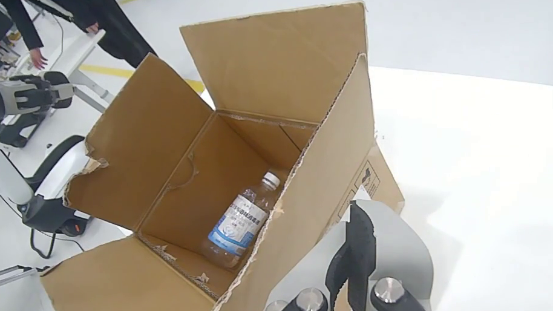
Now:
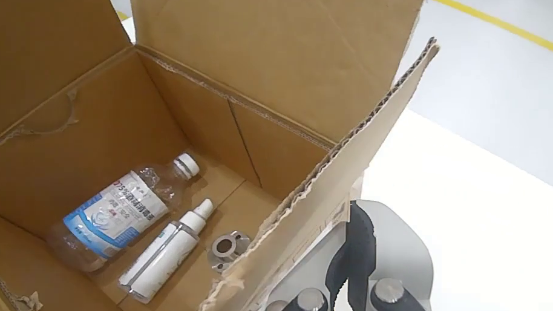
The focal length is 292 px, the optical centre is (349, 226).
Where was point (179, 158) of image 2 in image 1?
[265, 177]
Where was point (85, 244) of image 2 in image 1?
[224, 249]
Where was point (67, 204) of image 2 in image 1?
[208, 226]
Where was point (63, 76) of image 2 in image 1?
[182, 146]
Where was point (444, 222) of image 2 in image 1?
[479, 164]
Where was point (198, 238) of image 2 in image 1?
hidden
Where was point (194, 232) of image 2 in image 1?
hidden
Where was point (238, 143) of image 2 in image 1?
[297, 153]
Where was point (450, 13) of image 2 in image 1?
out of view
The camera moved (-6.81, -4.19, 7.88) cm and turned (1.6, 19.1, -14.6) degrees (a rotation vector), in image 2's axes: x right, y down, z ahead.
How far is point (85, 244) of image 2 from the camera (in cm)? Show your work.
Same point in image 1: (224, 249)
Lens distortion: too large to triangulate
Estimated depth ≈ 30.9 cm
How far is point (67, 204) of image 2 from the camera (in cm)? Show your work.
Same point in image 1: (208, 226)
Lens distortion: too large to triangulate
Estimated depth ≈ 33.2 cm
